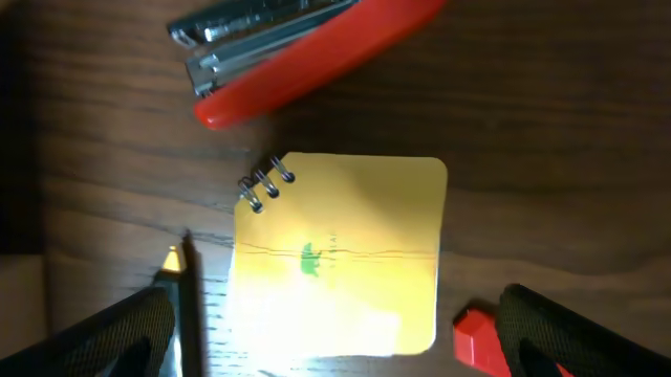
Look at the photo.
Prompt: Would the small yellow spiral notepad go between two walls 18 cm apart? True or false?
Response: True.

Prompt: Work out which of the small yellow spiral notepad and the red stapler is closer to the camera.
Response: The red stapler.

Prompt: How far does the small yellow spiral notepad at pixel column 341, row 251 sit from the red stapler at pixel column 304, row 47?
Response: 8.1 cm.

